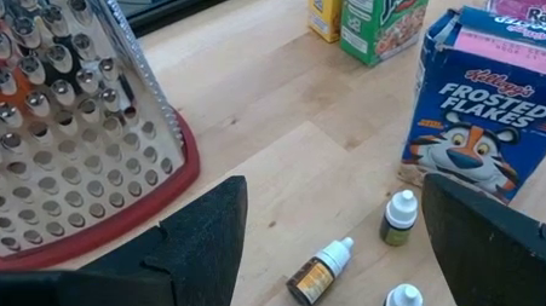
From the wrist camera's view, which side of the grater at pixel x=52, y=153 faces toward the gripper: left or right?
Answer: right
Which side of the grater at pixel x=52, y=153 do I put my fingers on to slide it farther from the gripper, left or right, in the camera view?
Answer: right
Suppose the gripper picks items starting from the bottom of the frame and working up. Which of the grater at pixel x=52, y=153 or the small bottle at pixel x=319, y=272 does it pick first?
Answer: the small bottle
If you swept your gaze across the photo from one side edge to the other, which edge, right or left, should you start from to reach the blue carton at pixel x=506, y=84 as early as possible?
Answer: right
